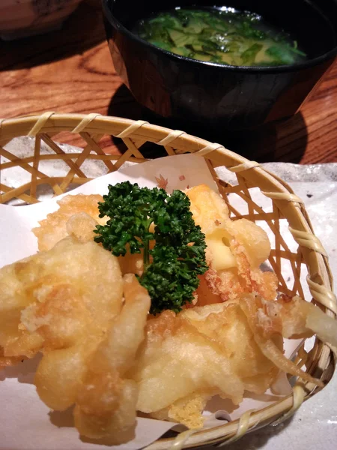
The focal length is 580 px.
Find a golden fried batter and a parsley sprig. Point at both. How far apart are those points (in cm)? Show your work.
Golden fried batter: pixel (230, 250), depth ≈ 28.5 cm
Parsley sprig: pixel (166, 235), depth ≈ 27.1 cm
Difference in the image plane ≈ 3.2 cm
Depth difference = 28.5 - 27.1 = 1.4 cm
Total distance = sqrt(difference in the image plane^2 + depth difference^2) = sqrt(3.2^2 + 1.4^2) = 3.5 cm
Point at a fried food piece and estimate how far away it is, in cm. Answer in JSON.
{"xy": [110, 372], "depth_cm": 22.5}
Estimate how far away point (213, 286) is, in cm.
27.6
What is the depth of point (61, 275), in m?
0.25
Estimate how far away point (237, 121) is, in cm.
37.2
